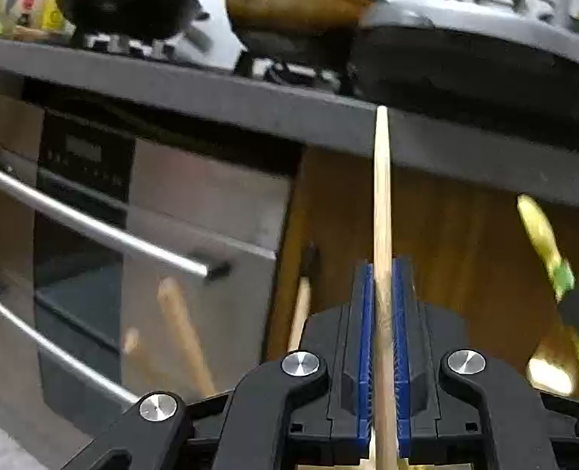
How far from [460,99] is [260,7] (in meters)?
0.40

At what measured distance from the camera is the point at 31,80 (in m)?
0.65

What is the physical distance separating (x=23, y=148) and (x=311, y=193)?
1.498ft

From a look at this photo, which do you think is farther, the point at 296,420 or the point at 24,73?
the point at 24,73

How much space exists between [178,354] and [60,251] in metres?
0.22

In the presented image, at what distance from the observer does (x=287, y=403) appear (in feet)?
0.25

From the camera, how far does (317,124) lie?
1.315ft

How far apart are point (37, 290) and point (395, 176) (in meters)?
0.56

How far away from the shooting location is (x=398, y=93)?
38.3 cm

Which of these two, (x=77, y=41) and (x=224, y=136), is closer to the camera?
(x=224, y=136)

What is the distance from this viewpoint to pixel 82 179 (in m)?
0.56

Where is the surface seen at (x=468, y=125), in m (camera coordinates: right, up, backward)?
(0.153, 0.093, -0.366)

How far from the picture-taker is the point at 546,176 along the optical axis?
338mm

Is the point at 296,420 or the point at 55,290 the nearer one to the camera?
the point at 296,420

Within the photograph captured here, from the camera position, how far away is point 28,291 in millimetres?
651

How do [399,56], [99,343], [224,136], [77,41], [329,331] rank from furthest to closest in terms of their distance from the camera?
1. [77,41]
2. [99,343]
3. [224,136]
4. [399,56]
5. [329,331]

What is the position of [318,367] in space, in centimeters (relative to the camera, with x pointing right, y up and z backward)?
(0.5, -2.5, -8.4)

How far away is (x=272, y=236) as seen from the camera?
0.47 metres

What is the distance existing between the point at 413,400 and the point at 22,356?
82.2 cm

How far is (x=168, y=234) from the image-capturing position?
20.36 inches

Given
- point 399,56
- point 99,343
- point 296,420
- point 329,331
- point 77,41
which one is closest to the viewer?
point 296,420

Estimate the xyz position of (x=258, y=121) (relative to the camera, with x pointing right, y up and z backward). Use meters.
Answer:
(-0.030, 0.104, -0.420)

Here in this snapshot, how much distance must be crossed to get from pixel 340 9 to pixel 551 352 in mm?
523
